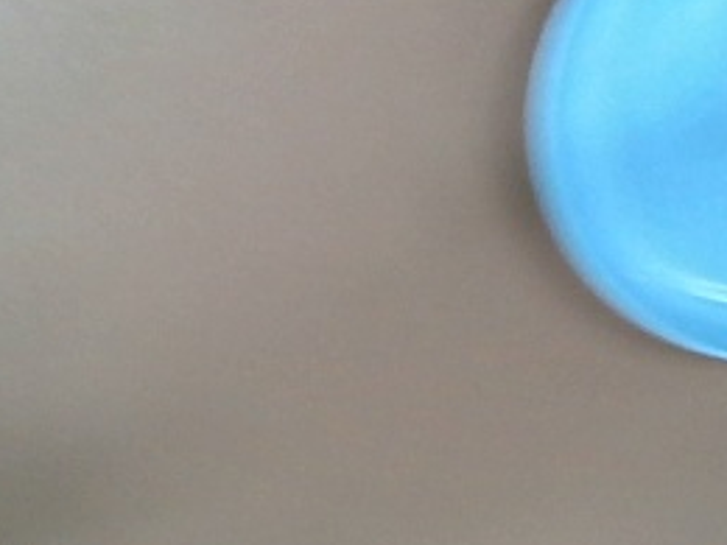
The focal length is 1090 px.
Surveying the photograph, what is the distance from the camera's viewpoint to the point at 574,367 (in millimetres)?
461

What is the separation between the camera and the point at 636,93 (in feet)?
1.341

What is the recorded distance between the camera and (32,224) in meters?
0.470

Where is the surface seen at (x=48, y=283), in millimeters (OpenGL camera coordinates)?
(-135, -4, -478)

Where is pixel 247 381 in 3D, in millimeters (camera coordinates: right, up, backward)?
(-50, -47, -482)

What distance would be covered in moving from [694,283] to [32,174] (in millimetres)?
278

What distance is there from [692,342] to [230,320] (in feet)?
0.634

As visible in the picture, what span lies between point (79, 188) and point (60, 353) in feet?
0.253

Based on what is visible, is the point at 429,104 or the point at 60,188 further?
the point at 60,188

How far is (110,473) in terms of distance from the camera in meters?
0.505

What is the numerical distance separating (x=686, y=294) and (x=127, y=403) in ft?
0.811

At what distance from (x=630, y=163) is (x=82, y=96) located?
224 mm

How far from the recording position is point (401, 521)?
496mm

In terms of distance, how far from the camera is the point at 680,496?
0.475m

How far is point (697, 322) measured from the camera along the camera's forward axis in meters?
0.431

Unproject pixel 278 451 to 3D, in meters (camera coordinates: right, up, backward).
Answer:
(-0.037, -0.079, -0.491)

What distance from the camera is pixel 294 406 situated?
0.483m

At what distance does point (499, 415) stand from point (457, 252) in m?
0.076

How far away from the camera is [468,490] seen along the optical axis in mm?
486
